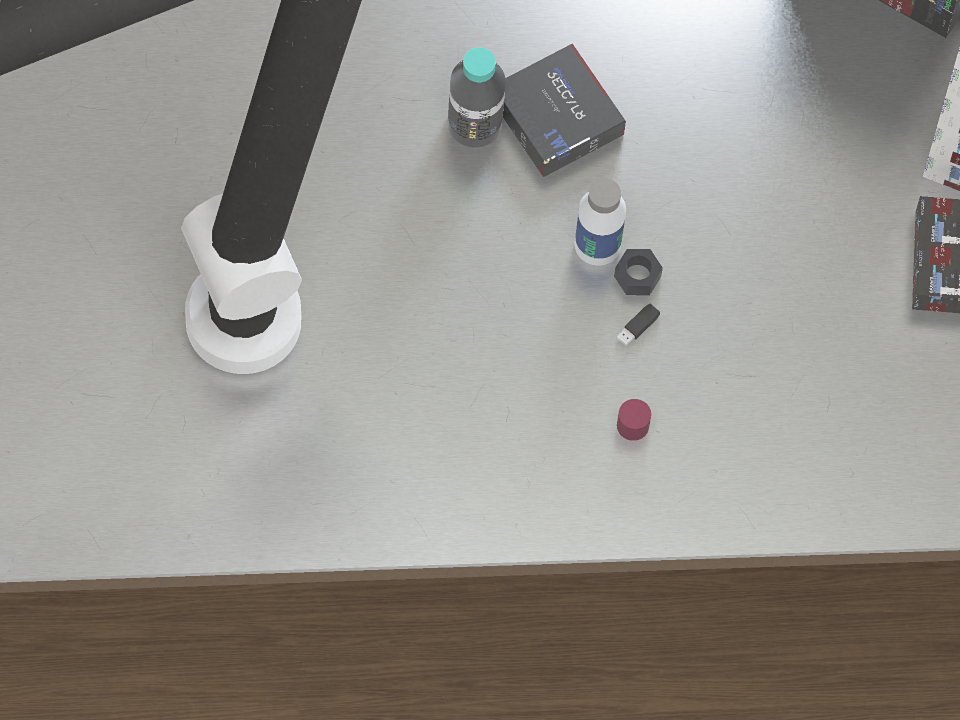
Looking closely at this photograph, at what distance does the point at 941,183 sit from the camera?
13.728 feet

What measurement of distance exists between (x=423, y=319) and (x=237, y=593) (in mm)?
947

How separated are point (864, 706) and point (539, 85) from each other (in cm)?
107.5

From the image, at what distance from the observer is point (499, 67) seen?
4.116m

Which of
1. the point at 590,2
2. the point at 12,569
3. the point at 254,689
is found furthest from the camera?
the point at 254,689

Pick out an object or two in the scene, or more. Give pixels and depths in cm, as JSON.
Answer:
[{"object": "cylinder", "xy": [634, 419], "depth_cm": 404.4}, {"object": "box", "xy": [560, 110], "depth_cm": 417.0}]

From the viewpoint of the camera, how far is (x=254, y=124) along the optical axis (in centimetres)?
373.8

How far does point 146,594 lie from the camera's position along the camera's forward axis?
4.974 meters

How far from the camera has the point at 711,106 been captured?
4.211m

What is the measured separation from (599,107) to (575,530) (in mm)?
422

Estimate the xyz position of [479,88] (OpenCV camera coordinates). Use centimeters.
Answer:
(0.0, -25.2, 409.3)

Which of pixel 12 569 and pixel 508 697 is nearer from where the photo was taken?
pixel 12 569

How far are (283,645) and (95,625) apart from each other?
0.213 meters

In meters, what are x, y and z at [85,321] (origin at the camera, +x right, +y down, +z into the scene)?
(-0.367, -0.036, 4.095)

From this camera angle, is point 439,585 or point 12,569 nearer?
point 12,569

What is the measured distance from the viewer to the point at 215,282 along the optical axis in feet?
12.892

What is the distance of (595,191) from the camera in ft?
13.278

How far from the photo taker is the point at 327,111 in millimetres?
4194
